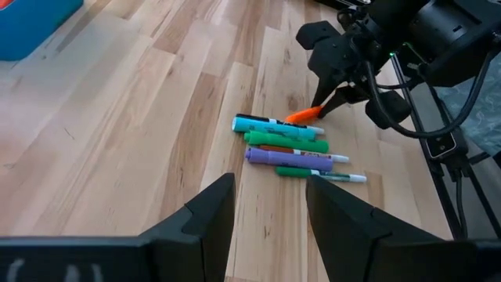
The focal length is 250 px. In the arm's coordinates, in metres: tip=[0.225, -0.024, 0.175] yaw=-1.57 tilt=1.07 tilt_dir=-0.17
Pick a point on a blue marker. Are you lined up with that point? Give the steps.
Blue marker: at (244, 124)
Going straight down, the gripper lands at: (207, 277)
Error right in the picture: about 0.024 m
Error up in the picture: about 0.181 m
Picture right, in the arm's axes = (cos(yaw), sin(yaw)) = (cos(-1.57), sin(-1.57)) = (0.001, -1.000)
Picture up, in the arm's axes = (-sin(yaw), cos(yaw)) = (1.000, 0.001)
Move = error right * picture right + error up * picture up = 0.024 * (0.001, -1.000) + 0.181 * (1.000, 0.001) = (0.181, -0.024) m
Target = tip + move = (0.225, -0.024) + (0.181, -0.024) = (0.406, -0.048) m
Distance to move = sqrt(0.181^2 + (-0.024)^2) = 0.183 m
Lined up (within 0.02 m)? 0.183 >= 0.02, so no
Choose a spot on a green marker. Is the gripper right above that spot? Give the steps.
Green marker: at (256, 138)
Going straight down, the gripper lands at: (207, 277)
Error right in the picture: about 0.041 m
Error up in the picture: about 0.164 m
Picture right, in the arm's axes = (cos(yaw), sin(yaw)) = (cos(-1.57), sin(-1.57)) = (0.001, -1.000)
Picture up, in the arm's axes = (-sin(yaw), cos(yaw)) = (1.000, 0.001)
Move = error right * picture right + error up * picture up = 0.041 * (0.001, -1.000) + 0.164 * (1.000, 0.001) = (0.164, -0.041) m
Target = tip + move = (0.225, -0.024) + (0.164, -0.041) = (0.389, -0.065) m
Distance to move = sqrt(0.164^2 + (-0.041)^2) = 0.169 m
Lined up (within 0.02 m)? 0.169 >= 0.02, so no
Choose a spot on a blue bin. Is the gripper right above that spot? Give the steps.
Blue bin: at (32, 18)
Going straight down, the gripper lands at: (207, 277)
Error right in the picture: about -0.252 m
Error up in the picture: about 0.253 m
Picture right, in the arm's axes = (cos(yaw), sin(yaw)) = (cos(-1.57), sin(-1.57)) = (0.001, -1.000)
Picture up, in the arm's axes = (-sin(yaw), cos(yaw)) = (1.000, 0.001)
Move = error right * picture right + error up * picture up = -0.252 * (0.001, -1.000) + 0.253 * (1.000, 0.001) = (0.253, 0.252) m
Target = tip + move = (0.225, -0.024) + (0.253, 0.252) = (0.478, 0.228) m
Distance to move = sqrt(0.253^2 + 0.252^2) = 0.357 m
Lined up (within 0.02 m)? 0.357 >= 0.02, so no
